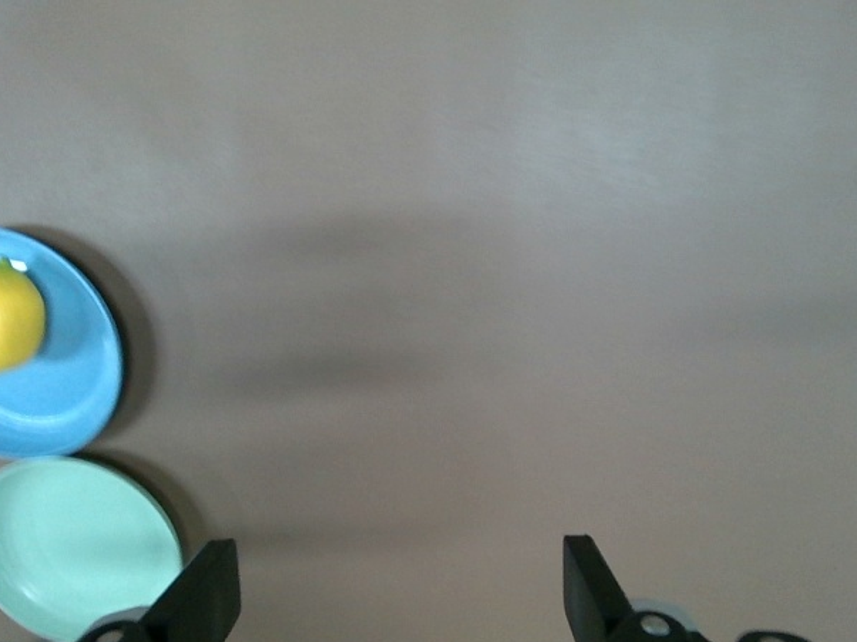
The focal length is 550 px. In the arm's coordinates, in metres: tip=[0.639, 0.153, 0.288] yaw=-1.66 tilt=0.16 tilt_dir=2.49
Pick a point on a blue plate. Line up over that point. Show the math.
Blue plate: pixel (67, 386)
Spot straight below the gripper: (452, 331)
Offset right in the image ≈ -0.318 m
Offset up in the image ≈ -0.046 m
Image right, in the arm's axes = (cos(yaw), sin(yaw)) = (cos(-1.66), sin(-1.66)) = (-0.089, -0.996)
Image up, in the arm's axes = (-sin(yaw), cos(yaw)) = (0.996, -0.089)
Move = offset right × image right + offset up × image up = -0.318 × (-0.089, -0.996) + (-0.046) × (0.996, -0.089) = (-0.018, 0.321) m
Goal = tip + move = (0.639, 0.153) + (-0.018, 0.321) = (0.621, 0.474) m
Distance to move = √((-0.018)² + 0.321²) = 0.322 m
Lined up before the move (within 0.02 m)? 0.322 ≥ 0.02, so no
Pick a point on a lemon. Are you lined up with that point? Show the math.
Lemon: pixel (6, 315)
Spot straight below the gripper: (452, 331)
Offset right in the image ≈ -0.321 m
Offset up in the image ≈ 0.023 m
Image right, in the arm's axes = (cos(yaw), sin(yaw)) = (cos(-1.66), sin(-1.66)) = (-0.089, -0.996)
Image up, in the arm's axes = (-sin(yaw), cos(yaw)) = (0.996, -0.089)
Move = offset right × image right + offset up × image up = -0.321 × (-0.089, -0.996) + 0.023 × (0.996, -0.089) = (0.051, 0.318) m
Goal = tip + move = (0.639, 0.153) + (0.051, 0.318) = (0.690, 0.471) m
Distance to move = √(0.051² + 0.318²) = 0.322 m
Lined up (within 0.02 m)? 0.322 ≥ 0.02, so no
